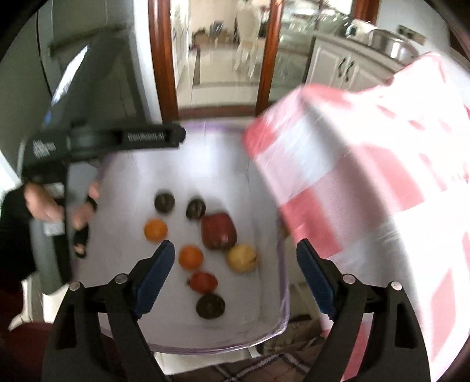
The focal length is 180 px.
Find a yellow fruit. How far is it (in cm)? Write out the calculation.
Position in the image: (241, 258)
Edges: (226, 260), (257, 257)
Size in pixels = √((257 - 226)² + (260 - 257)²) = 31 px
Physical size ≈ 4.7 cm
Distance from the camera = focal length · physical size / size in pixels = 180 · 4.7 / 31 = 27.3 cm
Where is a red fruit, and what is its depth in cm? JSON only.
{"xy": [204, 281], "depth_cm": 23.9}
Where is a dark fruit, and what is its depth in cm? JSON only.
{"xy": [210, 306], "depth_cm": 21.9}
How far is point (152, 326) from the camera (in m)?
0.203
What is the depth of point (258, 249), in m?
0.281
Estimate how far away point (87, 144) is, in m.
0.086
